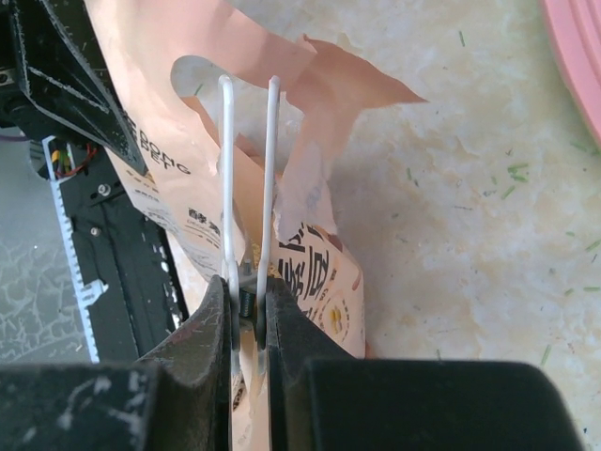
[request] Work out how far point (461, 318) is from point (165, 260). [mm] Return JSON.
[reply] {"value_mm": 298}
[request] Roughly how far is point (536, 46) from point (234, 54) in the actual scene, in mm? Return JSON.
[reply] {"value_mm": 326}
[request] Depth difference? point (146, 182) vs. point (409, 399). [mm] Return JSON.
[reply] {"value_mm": 195}
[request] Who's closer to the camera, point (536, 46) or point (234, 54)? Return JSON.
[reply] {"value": "point (234, 54)"}
